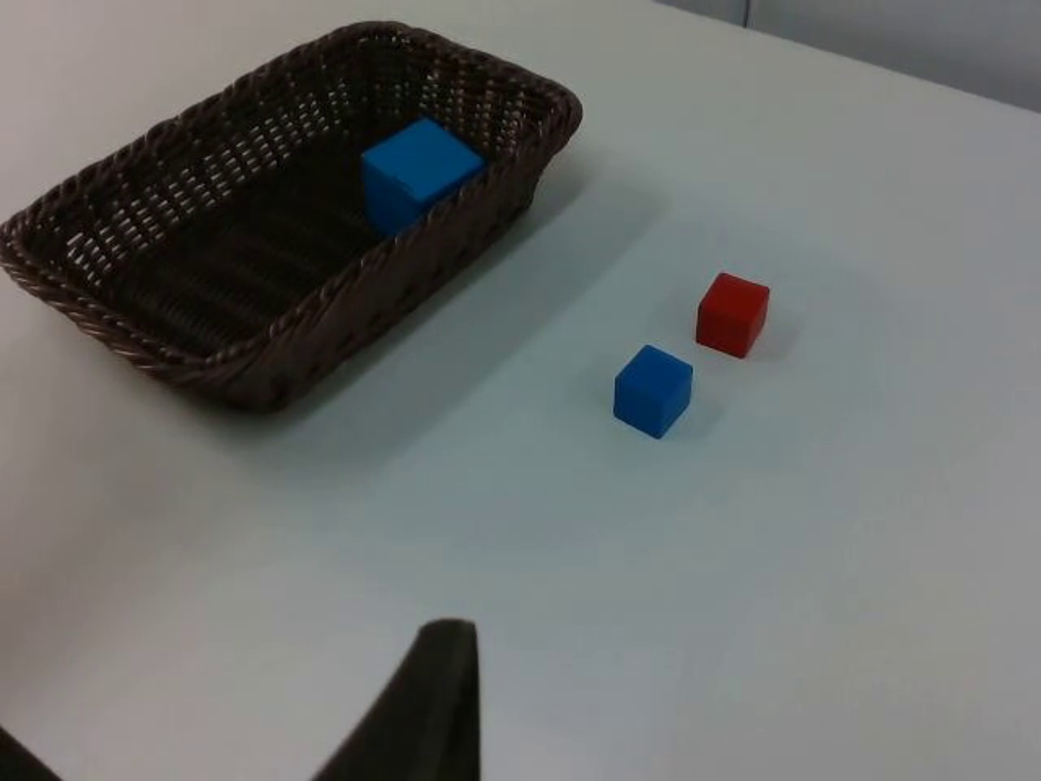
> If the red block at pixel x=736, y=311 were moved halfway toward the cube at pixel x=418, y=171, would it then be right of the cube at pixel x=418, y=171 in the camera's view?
yes
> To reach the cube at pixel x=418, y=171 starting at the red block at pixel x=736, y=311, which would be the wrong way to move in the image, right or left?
right
